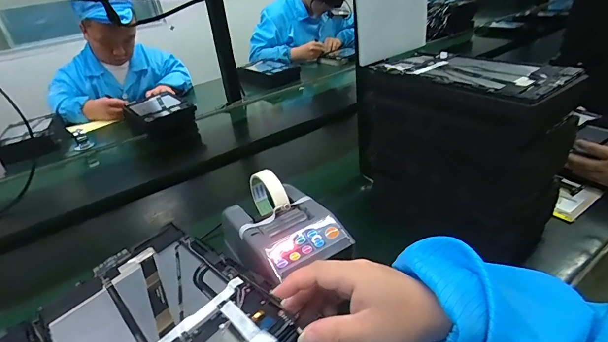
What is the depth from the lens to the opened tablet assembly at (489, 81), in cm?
51.4
